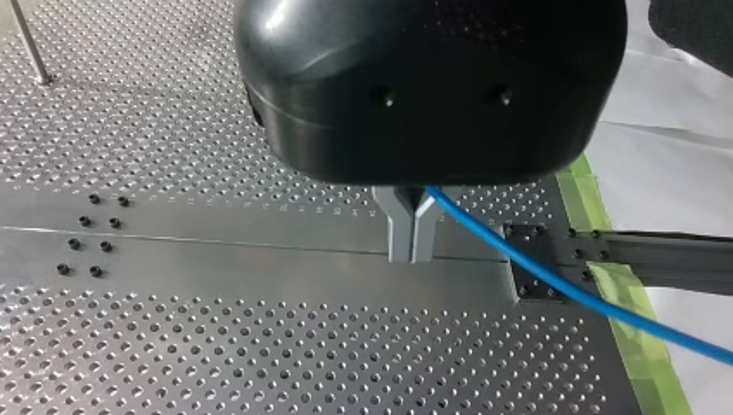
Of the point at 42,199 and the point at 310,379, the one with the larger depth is the point at 42,199.
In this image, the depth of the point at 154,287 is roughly 50.2 centimetres.
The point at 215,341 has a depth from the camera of 47.5 centimetres.
